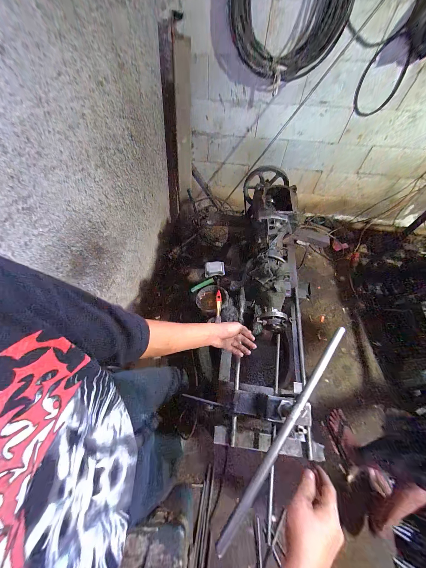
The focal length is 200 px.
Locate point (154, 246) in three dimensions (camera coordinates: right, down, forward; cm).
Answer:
(-44.8, -29.2, 152.0)

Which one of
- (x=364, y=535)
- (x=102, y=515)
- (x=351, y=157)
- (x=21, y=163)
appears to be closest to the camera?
(x=102, y=515)

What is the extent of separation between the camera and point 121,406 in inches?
13.56

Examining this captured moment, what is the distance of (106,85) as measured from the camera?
31.78 inches

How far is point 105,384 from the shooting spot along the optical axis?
0.309 meters

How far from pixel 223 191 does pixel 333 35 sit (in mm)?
1073

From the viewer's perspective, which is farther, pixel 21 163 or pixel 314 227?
pixel 314 227

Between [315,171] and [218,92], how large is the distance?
2.977 ft

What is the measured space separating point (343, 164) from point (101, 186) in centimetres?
169.0

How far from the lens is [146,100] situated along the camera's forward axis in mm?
1072

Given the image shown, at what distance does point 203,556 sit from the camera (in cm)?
86.2

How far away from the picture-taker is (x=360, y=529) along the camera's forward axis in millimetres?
887

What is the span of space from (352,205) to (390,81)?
0.799 metres

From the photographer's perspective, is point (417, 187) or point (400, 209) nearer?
point (417, 187)

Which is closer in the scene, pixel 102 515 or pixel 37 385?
pixel 37 385

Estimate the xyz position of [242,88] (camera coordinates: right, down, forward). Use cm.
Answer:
(17.2, -114.8, 116.3)

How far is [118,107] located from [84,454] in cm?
133.3

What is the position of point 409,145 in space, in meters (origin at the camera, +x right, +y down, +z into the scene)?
(1.329, -0.936, 1.337)

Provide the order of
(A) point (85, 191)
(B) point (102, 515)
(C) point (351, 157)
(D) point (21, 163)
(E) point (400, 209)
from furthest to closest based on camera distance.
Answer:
1. (E) point (400, 209)
2. (C) point (351, 157)
3. (A) point (85, 191)
4. (D) point (21, 163)
5. (B) point (102, 515)

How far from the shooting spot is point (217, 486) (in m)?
1.013

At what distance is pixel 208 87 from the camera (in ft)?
3.714

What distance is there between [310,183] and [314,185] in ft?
0.128

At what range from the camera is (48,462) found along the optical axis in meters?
0.205
